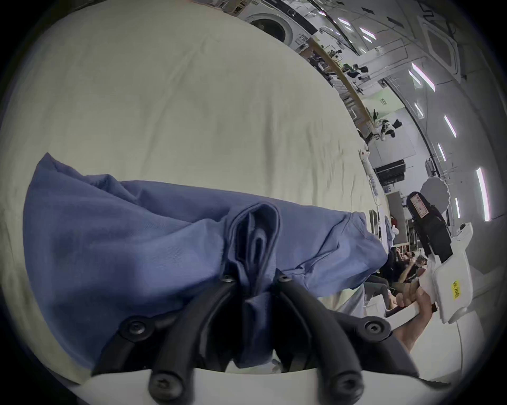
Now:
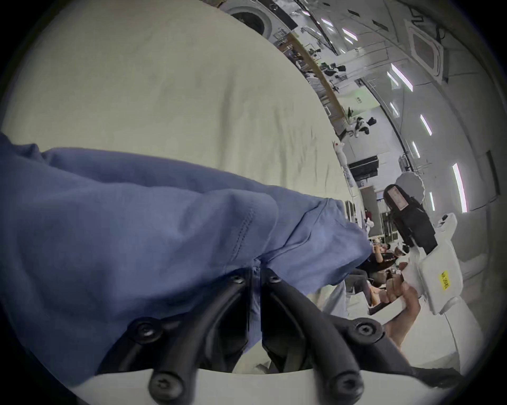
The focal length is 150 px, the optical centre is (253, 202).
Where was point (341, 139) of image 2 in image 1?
[368, 143]
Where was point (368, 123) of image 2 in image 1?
[394, 125]
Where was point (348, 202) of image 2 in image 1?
[372, 211]
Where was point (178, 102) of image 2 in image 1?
[230, 135]
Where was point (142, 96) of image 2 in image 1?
[200, 130]
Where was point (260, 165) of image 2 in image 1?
[296, 186]
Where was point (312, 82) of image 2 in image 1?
[336, 85]
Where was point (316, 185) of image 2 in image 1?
[342, 198]
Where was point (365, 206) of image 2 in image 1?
[391, 212]
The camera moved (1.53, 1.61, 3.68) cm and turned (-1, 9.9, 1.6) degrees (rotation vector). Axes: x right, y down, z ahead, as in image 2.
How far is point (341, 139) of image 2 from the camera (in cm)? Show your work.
Same point in image 1: (368, 143)
Lens distortion: too large to triangulate
Depth: about 346.9 cm
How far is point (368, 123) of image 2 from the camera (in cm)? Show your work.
Same point in image 1: (394, 125)
Lens distortion: too large to triangulate
Depth: about 279.3 cm
